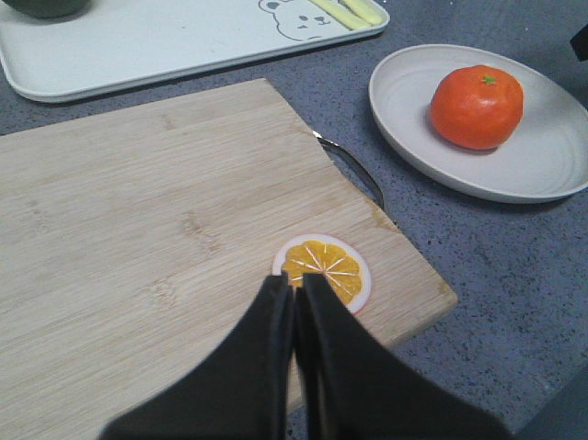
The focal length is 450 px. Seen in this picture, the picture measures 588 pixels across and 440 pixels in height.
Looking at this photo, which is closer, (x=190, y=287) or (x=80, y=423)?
(x=80, y=423)

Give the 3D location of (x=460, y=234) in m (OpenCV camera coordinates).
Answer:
(0.118, 0.010, 0.322)

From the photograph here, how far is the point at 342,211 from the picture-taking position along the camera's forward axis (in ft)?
0.98

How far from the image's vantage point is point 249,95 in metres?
0.36

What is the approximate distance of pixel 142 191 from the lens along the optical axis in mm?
289

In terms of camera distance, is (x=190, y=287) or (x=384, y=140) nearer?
(x=190, y=287)

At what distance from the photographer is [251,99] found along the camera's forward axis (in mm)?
361

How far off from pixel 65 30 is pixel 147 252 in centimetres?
27.0

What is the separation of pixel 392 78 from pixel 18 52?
32.6 centimetres

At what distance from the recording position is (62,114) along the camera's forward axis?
13.48 inches

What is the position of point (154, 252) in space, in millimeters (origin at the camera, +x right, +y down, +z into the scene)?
(-81, 19, 264)

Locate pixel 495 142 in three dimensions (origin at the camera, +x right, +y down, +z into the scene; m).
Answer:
(0.162, -0.062, 0.362)

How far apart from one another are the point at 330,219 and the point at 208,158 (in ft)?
0.32

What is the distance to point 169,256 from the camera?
10.35 inches

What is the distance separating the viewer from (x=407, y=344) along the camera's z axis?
0.26 metres

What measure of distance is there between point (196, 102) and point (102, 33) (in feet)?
0.47

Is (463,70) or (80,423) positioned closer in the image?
(80,423)

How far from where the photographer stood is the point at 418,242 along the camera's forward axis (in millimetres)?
312

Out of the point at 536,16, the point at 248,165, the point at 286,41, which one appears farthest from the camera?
the point at 536,16

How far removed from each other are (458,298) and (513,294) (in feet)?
0.13

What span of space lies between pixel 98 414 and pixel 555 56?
56.2 centimetres

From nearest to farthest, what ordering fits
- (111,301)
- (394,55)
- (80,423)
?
(80,423)
(111,301)
(394,55)

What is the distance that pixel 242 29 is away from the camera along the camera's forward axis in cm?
44.9
